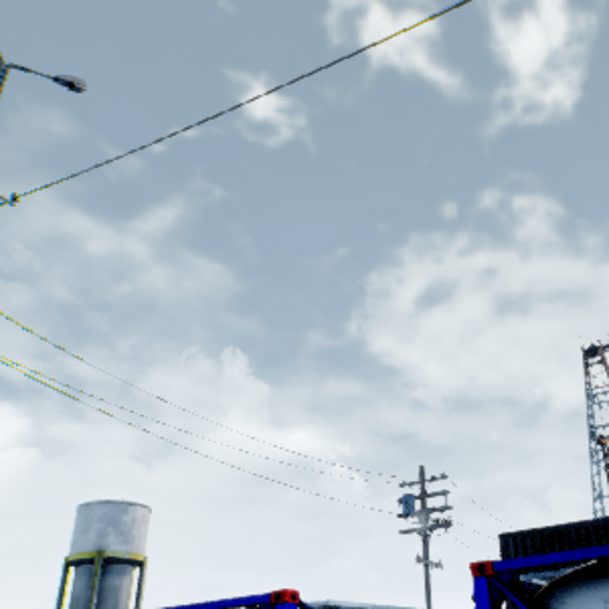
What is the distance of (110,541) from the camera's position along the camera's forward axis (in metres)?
40.1

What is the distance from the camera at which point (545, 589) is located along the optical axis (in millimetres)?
5504

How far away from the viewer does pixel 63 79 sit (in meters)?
10.5

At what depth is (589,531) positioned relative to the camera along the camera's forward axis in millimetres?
18008

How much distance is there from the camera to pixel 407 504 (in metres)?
25.1

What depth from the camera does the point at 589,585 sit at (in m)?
5.21

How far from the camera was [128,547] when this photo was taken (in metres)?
40.4

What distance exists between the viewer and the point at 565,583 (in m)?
5.39
